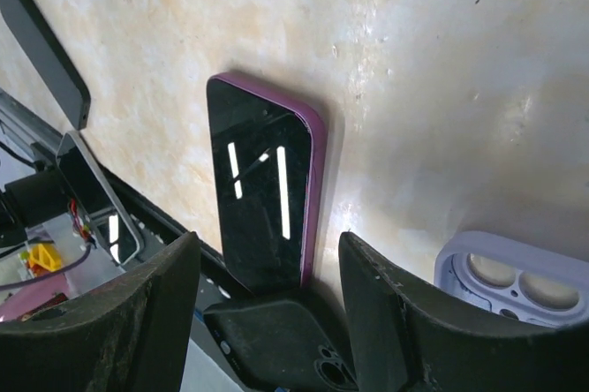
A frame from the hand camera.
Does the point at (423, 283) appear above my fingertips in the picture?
no
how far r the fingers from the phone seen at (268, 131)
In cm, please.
5.2
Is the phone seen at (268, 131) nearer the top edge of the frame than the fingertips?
yes
